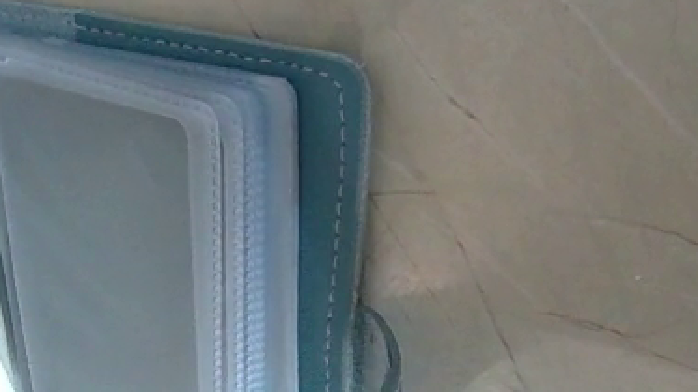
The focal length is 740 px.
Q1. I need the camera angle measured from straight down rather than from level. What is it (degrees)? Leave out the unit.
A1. 35

